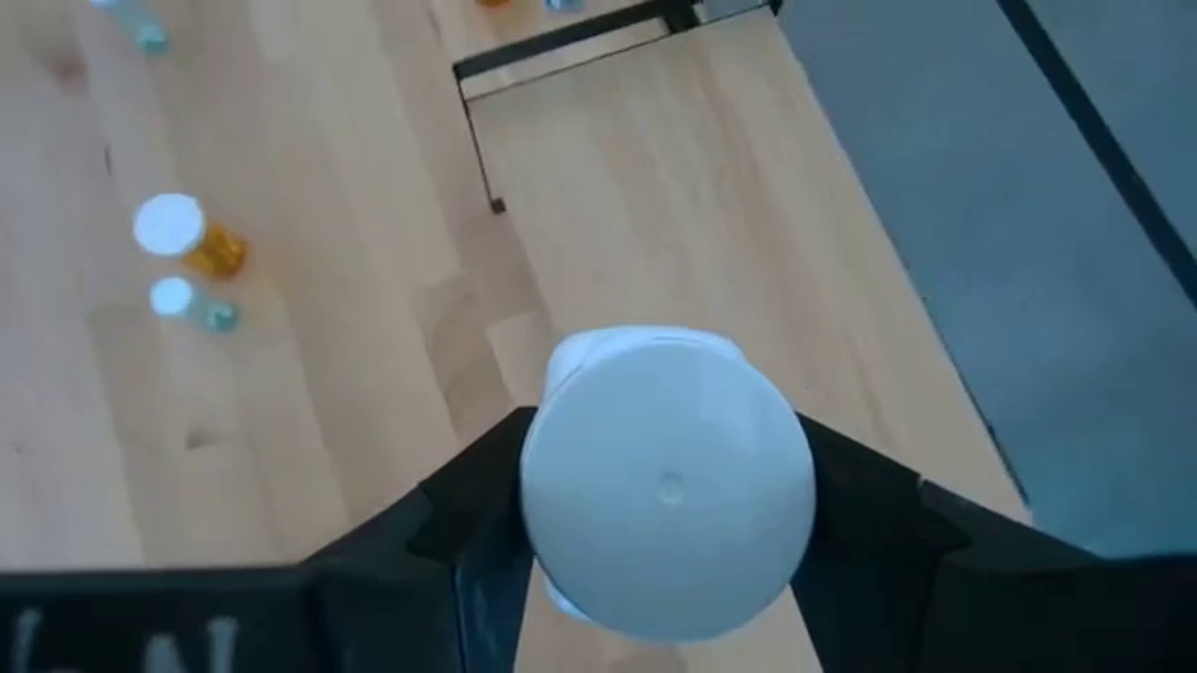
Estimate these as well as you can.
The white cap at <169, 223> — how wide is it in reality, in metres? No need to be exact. Around 0.05 metres
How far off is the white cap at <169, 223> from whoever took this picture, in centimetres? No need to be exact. Around 42 centimetres
